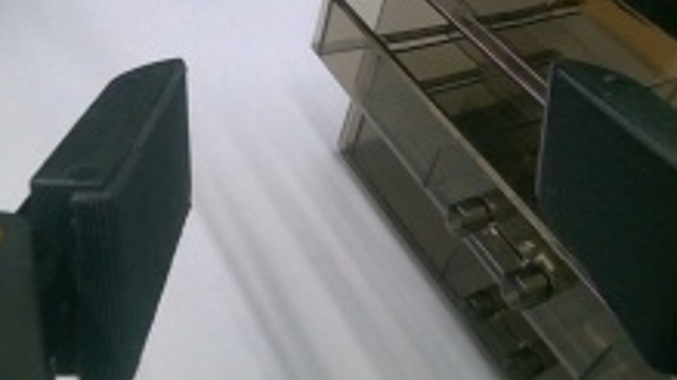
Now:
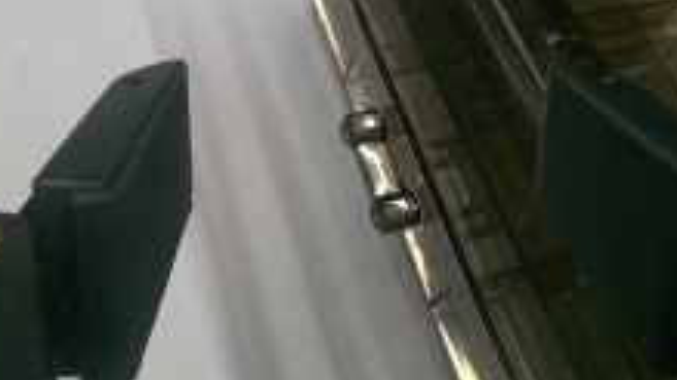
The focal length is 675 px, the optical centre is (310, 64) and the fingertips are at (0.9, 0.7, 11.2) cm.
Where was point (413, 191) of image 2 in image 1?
[538, 263]
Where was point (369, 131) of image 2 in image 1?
[479, 215]
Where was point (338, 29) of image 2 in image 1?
[405, 139]
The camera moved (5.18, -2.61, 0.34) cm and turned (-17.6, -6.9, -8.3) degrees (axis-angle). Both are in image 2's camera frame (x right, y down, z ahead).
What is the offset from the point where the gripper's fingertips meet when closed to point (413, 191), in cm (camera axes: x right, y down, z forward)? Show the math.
In image 1: (538, 263)
Lens distortion: small
With the camera's turn undone = (538, 263) rotated by (17.6, 6.9, 8.3) degrees = (602, 91)
Disparity in x = 602 - 413 = 189 px
Pixels from centre = 602 - 310 = 292 px
Depth = (focal length * move right - pixels from centre * move ahead) / disparity = (675 * 5.18 - 292 * 0.34) / 189 = (3496.5 - 99.28) / 189 = 3397.22 / 189 = 18.0 cm
Right of the camera = (x - centre x) * depth / focal length = (413 - 310) * 18.0 / 675 = 2.7 cm
Down from the camera = (y - centre y) * depth / focal length = (191 - 64) * 18.0 / 675 = 3.4 cm
Offset = (right, down, depth) - fingertips = (2.7, 3.4, 18.0) - (0.9, 0.7, 11.2) = (1.8, 2.7, 6.8) cm
Would the fingertips close on that exact spot? no
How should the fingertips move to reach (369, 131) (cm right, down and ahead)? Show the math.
In image 1: (479, 215)
Lens distortion: small
With the camera's turn undone = (479, 215) rotated by (17.6, 6.9, 8.3) degrees = (554, 36)
Disparity in x = 554 - 369 = 185 px
Pixels from centre = 554 - 310 = 244 px
Depth = (focal length * move right - pixels from centre * move ahead) / disparity = (675 * 5.18 - 244 * 0.34) / 185 = (3496.5 - 82.96) / 185 = 3413.54 / 185 = 18.5 cm
Right of the camera = (x - centre x) * depth / focal length = (369 - 310) * 18.5 / 675 = 1.6 cm
Down from the camera = (y - centre y) * depth / focal length = (131 - 64) * 18.5 / 675 = 1.8 cm
Offset = (right, down, depth) - fingertips = (1.6, 1.8, 18.5) - (0.9, 0.7, 11.2) = (0.7, 1.1, 7.3) cm
Would the fingertips close on that exact spot? no
